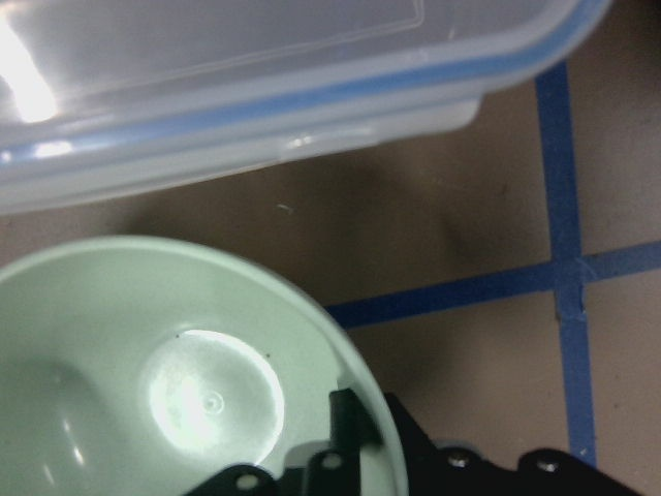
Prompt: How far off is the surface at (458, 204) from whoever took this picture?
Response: around 0.157 meters

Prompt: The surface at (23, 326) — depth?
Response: around 0.161 meters

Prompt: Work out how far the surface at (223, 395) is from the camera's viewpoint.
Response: around 0.175 meters

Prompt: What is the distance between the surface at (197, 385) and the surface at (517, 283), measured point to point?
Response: around 0.119 meters

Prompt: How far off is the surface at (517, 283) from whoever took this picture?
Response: around 0.164 meters

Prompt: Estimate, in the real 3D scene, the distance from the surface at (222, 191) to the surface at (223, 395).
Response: around 0.075 meters

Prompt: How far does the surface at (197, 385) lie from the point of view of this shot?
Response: around 0.175 meters

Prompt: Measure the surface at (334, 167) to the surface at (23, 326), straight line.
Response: around 0.117 meters

